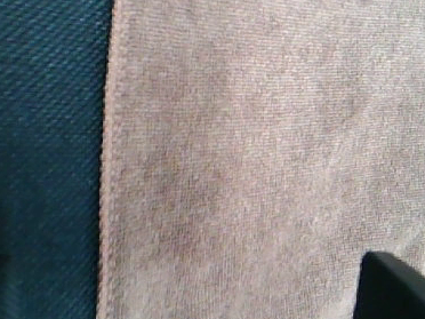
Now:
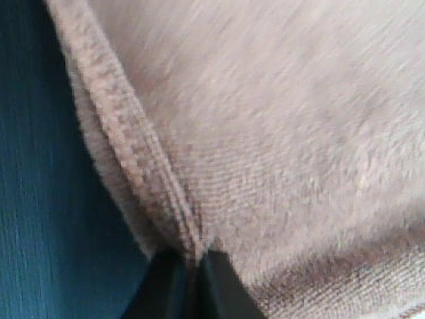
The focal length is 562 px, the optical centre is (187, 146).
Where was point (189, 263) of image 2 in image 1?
on the gripper
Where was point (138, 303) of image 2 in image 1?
on the gripper
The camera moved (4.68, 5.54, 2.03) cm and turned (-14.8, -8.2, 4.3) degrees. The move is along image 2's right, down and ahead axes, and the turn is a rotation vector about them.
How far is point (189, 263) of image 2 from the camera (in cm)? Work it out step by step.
In image 1: it moves with the camera, so can't triangulate
Estimated depth ≈ 11.1 cm
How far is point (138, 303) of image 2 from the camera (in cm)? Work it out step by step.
In image 1: it moves with the camera, so can't triangulate
Estimated depth ≈ 9.4 cm
